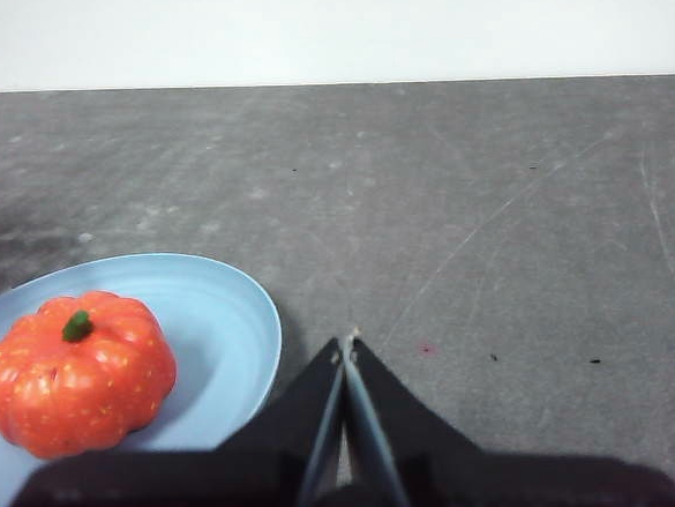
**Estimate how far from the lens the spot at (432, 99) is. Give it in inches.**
Approx. 25.8 inches.

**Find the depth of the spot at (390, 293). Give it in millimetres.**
Approx. 340 millimetres.

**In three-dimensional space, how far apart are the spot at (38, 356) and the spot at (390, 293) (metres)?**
Approx. 0.199 metres.

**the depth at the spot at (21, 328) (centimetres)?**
Approx. 24.8 centimetres.

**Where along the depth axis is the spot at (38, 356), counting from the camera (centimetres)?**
Approx. 22.9 centimetres.

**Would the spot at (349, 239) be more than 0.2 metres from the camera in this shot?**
Yes.

